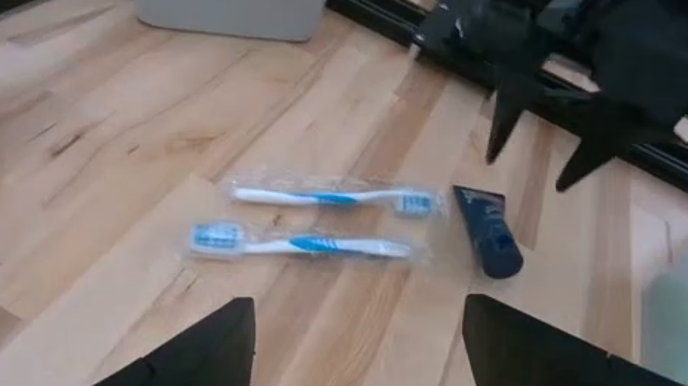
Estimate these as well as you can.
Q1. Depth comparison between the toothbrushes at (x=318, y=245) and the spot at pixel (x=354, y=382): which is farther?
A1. the toothbrushes at (x=318, y=245)

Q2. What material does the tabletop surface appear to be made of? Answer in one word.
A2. Wood

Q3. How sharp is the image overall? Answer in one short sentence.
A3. The image is somewhat soft and slightly blurry.

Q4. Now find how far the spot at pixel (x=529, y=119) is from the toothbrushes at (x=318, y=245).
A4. 340 mm

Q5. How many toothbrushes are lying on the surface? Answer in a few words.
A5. Two toothbrushes

